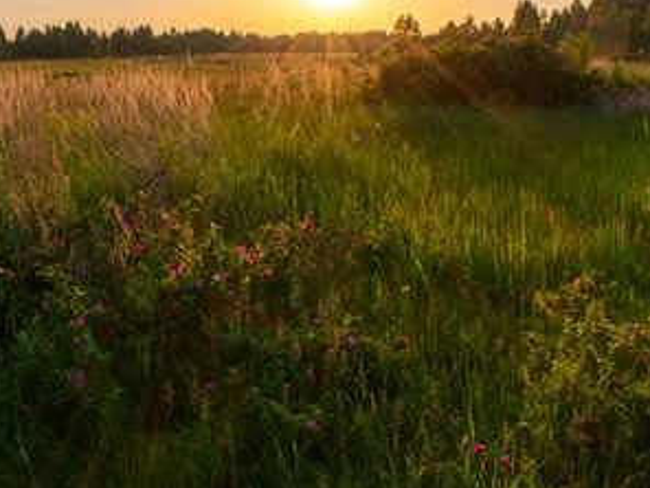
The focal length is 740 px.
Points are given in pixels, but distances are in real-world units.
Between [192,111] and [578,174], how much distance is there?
11.1ft

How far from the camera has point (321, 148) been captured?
659cm

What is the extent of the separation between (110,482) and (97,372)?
539 mm

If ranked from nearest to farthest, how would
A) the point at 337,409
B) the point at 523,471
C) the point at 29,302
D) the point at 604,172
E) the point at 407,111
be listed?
the point at 523,471, the point at 337,409, the point at 29,302, the point at 604,172, the point at 407,111

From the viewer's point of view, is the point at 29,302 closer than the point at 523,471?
No

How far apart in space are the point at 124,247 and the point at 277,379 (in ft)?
4.40

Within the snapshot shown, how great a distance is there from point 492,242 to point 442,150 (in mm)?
3041

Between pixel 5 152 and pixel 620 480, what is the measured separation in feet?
12.4

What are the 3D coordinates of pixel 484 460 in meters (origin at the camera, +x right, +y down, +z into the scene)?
(0.44, 0.60, 2.09)

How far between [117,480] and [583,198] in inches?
158

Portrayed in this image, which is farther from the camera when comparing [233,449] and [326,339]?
[326,339]

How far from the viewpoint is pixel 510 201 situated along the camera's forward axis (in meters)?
5.11

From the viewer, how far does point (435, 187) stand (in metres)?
5.54

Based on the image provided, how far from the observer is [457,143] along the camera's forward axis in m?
7.43

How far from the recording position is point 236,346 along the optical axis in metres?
2.92

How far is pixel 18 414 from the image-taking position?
2.49 metres

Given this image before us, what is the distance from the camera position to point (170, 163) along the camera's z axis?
5434mm

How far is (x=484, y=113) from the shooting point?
1018cm

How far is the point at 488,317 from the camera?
3284 mm

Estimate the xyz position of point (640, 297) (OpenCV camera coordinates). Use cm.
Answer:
(146, 25, 359)

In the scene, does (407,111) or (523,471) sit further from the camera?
(407,111)

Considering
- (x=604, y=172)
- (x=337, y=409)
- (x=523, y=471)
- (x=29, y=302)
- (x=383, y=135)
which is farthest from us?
(x=383, y=135)

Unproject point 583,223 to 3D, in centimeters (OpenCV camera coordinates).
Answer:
(156, -13, 467)
